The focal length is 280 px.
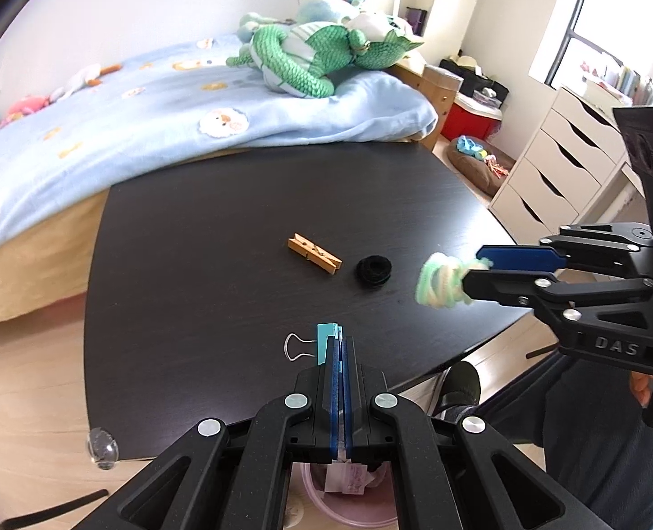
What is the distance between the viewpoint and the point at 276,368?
22.2 cm

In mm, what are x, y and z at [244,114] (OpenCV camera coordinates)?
(-143, -259, 411)

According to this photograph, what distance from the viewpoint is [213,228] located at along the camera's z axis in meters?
0.308

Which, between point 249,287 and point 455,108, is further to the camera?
point 455,108

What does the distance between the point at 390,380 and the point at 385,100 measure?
1.701ft

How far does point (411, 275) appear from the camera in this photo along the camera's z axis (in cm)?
30.2

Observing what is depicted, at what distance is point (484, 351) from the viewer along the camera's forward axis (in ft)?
2.207

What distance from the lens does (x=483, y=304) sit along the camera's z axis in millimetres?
291

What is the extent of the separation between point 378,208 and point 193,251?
241 mm

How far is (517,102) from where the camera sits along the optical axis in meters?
1.169

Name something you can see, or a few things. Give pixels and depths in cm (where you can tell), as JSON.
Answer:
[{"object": "black chenille coil", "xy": [373, 269], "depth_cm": 29.0}, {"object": "wooden clothespin", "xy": [314, 252], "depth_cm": 28.7}, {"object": "dark table", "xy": [202, 243], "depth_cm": 29.2}, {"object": "teal binder clip", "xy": [322, 337]}]

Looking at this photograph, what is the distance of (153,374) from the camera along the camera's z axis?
19.9 centimetres

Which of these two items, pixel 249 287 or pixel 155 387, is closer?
pixel 155 387

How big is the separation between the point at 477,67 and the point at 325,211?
64.13 inches

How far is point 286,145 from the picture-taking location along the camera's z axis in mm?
435

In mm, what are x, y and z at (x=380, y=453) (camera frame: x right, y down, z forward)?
(14, 52, 63)

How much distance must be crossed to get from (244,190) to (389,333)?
0.258m
